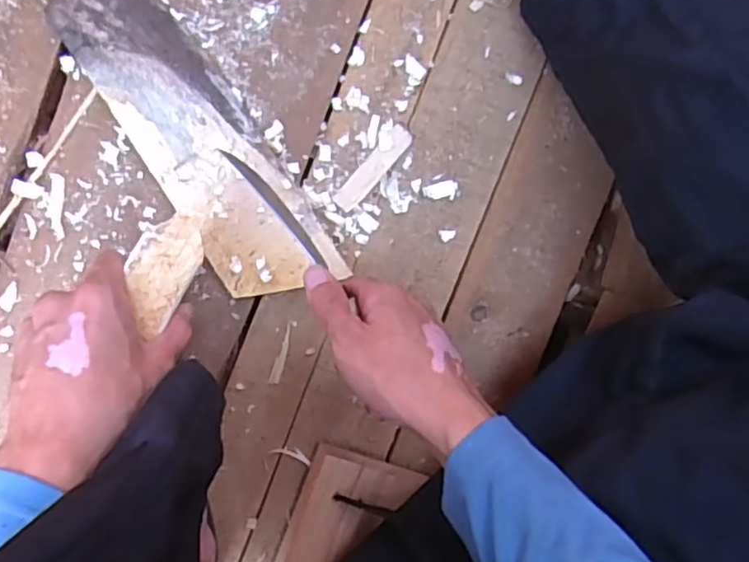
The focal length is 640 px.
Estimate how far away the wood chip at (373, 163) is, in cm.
51.4
